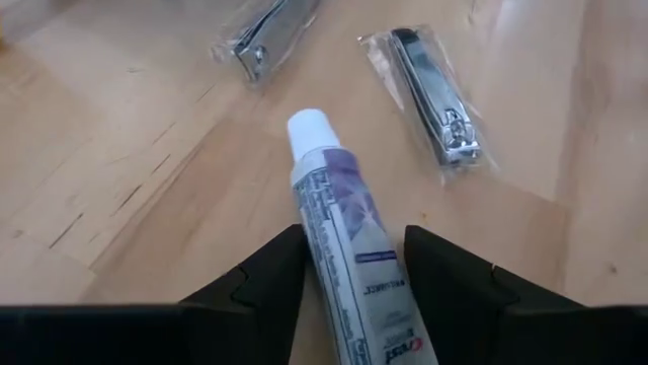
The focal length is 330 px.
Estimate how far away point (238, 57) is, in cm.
14.2
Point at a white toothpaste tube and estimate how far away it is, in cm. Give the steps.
Pixel: (339, 212)
Endpoints: (312, 257), (384, 232)
Size in pixels = √((384 − 312)² + (257 − 232)²) = 76 px
Real size ≈ 2.3 cm
Distance from the camera = focal length × real size ÷ size in pixels = 330 × 2.3 ÷ 76 = 10.0 cm
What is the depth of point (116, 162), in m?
0.121
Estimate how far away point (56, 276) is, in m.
0.101
